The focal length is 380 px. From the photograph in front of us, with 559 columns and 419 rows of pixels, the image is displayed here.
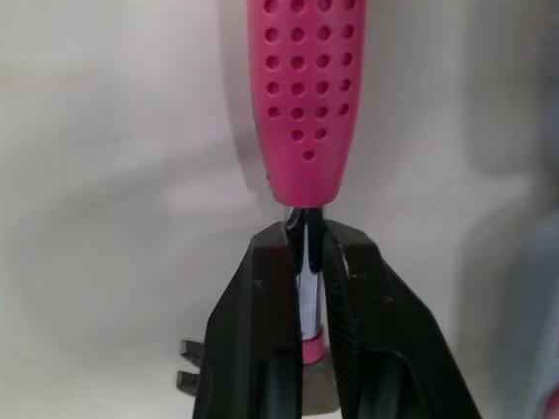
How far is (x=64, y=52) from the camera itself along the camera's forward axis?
8.0 cm

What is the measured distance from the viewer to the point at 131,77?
0.084 metres

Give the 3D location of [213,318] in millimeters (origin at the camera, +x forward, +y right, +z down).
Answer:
(67, -12, 19)

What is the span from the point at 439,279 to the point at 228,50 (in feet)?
0.294

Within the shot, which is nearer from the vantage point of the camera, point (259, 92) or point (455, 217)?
point (259, 92)

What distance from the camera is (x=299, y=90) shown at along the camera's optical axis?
73 mm

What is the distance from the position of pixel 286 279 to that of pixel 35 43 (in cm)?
7.2

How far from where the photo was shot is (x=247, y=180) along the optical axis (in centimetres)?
10.0

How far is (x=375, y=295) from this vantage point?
68 mm

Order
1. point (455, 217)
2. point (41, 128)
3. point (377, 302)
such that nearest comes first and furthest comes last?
point (377, 302) < point (41, 128) < point (455, 217)

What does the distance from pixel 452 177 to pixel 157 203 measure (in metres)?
0.078

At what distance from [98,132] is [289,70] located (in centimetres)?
4.9

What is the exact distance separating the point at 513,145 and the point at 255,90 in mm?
70

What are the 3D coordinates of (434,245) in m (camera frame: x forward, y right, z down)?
(0.112, 0.045, 0.010)

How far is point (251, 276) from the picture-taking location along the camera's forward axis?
0.234 feet

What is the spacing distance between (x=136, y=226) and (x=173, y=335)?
0.127 feet

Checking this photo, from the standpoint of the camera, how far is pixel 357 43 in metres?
0.070

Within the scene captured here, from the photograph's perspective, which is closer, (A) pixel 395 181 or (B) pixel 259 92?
(B) pixel 259 92

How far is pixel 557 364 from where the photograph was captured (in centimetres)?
11.5

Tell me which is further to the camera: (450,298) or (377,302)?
(450,298)

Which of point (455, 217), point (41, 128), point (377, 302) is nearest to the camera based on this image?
point (377, 302)

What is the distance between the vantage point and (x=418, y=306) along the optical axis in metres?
0.067

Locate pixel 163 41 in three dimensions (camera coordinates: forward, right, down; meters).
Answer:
(0.082, -0.025, -0.037)
